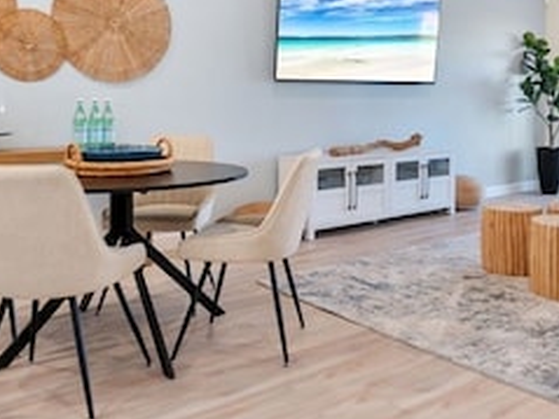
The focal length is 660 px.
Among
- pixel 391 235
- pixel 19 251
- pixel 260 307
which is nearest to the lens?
pixel 19 251

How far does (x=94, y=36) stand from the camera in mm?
4495

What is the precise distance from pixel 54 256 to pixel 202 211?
1.25 metres

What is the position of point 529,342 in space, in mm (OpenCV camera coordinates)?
(1152, 597, 3032)

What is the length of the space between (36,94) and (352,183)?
2.49m

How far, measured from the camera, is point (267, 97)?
5391 millimetres

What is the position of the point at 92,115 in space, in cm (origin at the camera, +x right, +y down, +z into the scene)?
(-92, -49, 347)

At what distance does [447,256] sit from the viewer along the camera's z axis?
4652mm

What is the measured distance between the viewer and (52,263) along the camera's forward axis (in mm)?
2493

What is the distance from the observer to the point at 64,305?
3.81m

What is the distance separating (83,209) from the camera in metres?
2.42

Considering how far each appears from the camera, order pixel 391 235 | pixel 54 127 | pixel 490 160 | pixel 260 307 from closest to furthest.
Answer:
pixel 260 307 → pixel 54 127 → pixel 391 235 → pixel 490 160

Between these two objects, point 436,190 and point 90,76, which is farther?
point 436,190

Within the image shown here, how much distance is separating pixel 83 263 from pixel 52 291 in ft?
0.45

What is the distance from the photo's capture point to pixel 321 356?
3009 mm

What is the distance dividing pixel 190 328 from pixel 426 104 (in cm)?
390

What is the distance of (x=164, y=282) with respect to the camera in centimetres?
427

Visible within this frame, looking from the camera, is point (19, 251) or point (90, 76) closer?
point (19, 251)

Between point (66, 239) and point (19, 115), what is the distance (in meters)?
2.19

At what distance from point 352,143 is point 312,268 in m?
1.85

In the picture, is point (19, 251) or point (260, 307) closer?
point (19, 251)

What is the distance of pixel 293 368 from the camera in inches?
114

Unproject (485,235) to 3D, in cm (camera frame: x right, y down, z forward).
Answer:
(134, 16, 422)
